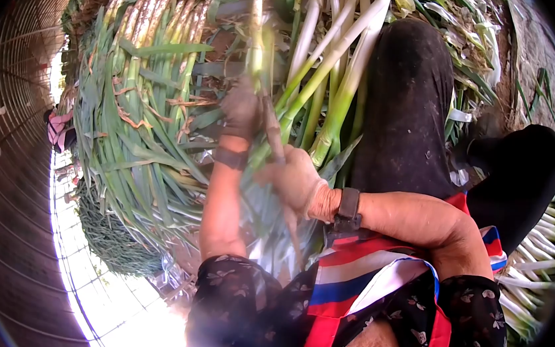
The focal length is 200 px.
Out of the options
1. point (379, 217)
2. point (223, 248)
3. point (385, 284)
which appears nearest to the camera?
point (385, 284)

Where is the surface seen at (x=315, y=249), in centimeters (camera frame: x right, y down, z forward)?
(8.2, 16.1, 40.8)

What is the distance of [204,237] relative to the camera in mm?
338

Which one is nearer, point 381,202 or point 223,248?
point 381,202

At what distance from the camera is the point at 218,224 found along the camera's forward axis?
0.35 m

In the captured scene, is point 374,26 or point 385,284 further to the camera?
point 374,26

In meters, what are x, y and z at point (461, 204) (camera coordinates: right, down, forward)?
(0.294, 0.051, 0.223)

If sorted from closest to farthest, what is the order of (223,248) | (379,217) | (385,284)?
(385,284), (379,217), (223,248)

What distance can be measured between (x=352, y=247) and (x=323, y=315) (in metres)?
0.15

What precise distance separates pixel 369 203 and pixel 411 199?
0.196 feet

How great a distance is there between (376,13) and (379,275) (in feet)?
1.22

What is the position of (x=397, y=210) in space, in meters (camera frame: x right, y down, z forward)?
(0.156, 0.049, 0.229)

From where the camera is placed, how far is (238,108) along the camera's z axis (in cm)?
34.6

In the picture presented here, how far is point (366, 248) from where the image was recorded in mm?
279

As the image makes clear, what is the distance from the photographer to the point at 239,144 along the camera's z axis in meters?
0.35

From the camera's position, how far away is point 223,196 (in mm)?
358

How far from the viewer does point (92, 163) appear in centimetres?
39.9

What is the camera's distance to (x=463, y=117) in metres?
0.44

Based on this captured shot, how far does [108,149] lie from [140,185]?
0.14 meters

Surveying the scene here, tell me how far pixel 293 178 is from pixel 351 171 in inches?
5.19

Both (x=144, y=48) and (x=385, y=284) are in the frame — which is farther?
(x=144, y=48)

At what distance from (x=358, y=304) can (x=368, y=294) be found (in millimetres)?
16

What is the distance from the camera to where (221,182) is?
0.36 metres
